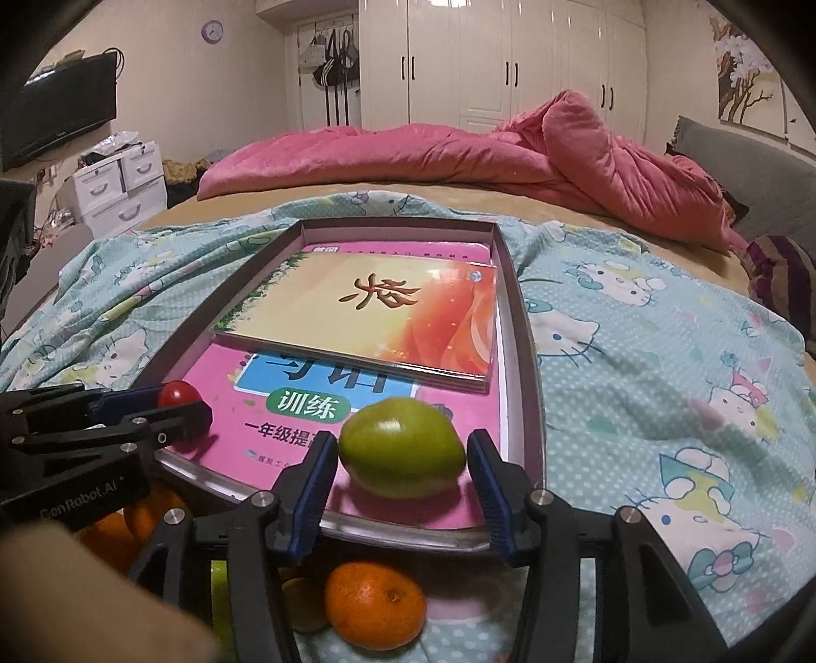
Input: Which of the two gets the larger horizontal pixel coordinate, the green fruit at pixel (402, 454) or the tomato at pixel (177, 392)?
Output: the green fruit
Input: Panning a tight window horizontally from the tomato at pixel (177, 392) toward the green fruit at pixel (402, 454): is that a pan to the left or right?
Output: right
